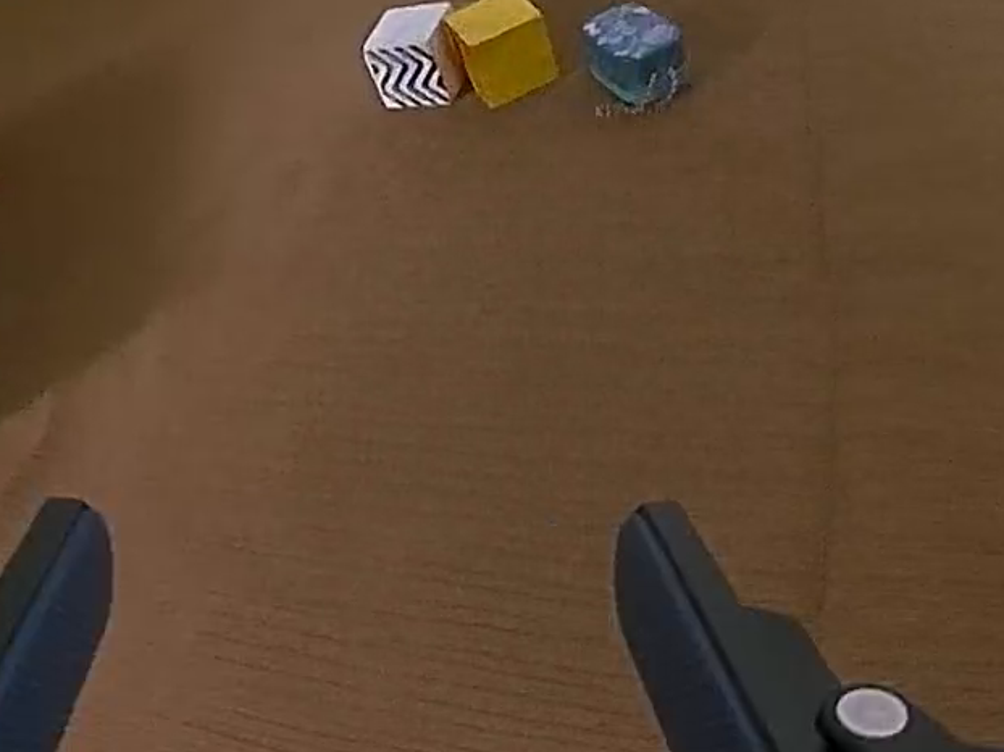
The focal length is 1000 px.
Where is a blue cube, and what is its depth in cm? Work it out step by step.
Pixel: (635, 57)
Endpoints: (583, 62), (684, 53)
Size in the image = sqrt((684 - 583)^2 + (62 - 53)^2) = 101 px
Physical size: about 3.8 cm
Distance = focal length * physical size / size in the image = 1000 * 3.8 / 101 = 37.6 cm
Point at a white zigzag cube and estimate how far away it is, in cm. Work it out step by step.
Pixel: (414, 57)
Endpoints: (404, 7), (412, 110)
Size in the image = sqrt((412 - 404)^2 + (110 - 7)^2) = 103 px
Physical size: about 4.2 cm
Distance = focal length * physical size / size in the image = 1000 * 4.2 / 103 = 40.8 cm
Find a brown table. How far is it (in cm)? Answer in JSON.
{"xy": [861, 425], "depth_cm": 23.3}
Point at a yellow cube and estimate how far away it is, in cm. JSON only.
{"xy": [501, 44], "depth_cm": 37.7}
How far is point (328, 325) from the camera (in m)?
0.33
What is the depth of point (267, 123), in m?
0.44
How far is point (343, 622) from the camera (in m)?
0.25
